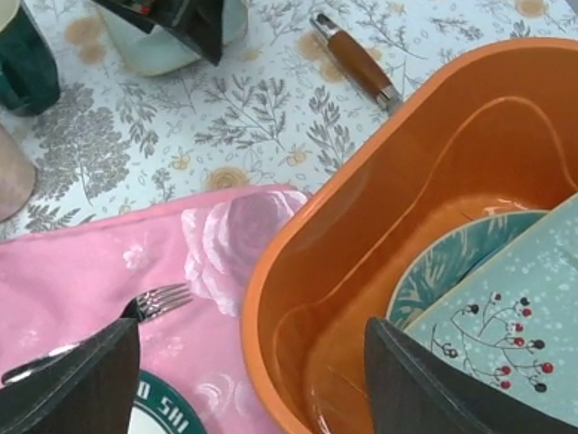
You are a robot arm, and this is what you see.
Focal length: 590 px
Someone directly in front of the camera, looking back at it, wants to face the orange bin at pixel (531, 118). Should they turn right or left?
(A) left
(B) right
(A) left
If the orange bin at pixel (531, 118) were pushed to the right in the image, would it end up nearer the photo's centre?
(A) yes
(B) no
(B) no
